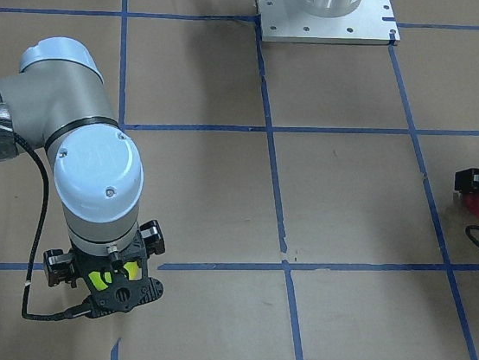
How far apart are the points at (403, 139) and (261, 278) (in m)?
0.350
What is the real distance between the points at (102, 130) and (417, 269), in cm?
56.8
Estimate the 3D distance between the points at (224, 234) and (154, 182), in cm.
13.5
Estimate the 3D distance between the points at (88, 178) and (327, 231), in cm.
50.1
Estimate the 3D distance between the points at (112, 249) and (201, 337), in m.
0.265
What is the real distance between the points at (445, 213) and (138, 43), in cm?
57.2
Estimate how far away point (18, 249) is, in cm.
85.9
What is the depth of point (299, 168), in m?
0.948
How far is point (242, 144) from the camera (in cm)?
96.1
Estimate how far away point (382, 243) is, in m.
0.891
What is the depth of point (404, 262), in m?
0.876
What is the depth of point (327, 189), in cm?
93.2
